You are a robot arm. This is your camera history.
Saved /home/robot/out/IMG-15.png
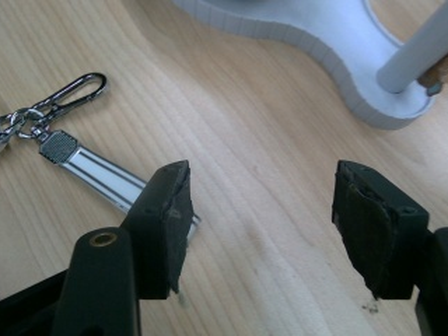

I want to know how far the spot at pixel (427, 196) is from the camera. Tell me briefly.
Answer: I'd say 180 millimeters.
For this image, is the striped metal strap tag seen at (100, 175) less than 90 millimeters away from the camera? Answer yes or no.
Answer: No
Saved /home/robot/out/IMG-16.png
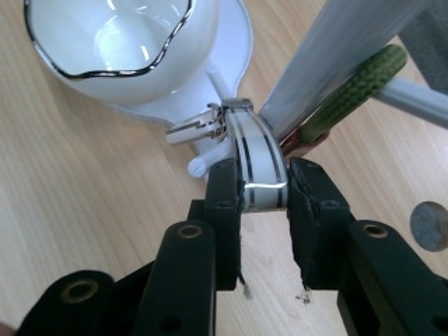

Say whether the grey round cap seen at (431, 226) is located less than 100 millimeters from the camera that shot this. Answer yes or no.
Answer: No
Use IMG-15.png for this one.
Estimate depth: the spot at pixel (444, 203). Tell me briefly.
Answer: 179 millimeters.
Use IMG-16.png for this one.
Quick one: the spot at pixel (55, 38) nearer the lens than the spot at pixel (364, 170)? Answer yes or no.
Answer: Yes
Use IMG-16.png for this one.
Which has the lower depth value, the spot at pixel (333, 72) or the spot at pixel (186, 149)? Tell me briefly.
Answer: The spot at pixel (333, 72), I think.
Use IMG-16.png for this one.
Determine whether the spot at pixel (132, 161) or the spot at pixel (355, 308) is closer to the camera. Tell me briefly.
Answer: The spot at pixel (355, 308) sits closer.
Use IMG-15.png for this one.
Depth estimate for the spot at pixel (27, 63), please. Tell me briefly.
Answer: Around 180 millimeters.
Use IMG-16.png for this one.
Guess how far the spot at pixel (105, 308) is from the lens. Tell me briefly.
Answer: Depth: 55 millimeters.
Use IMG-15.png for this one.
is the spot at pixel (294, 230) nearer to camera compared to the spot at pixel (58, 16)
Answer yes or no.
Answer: Yes
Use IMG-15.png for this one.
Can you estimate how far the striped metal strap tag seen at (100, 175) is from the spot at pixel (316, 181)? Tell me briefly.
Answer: My estimate is 118 millimeters.
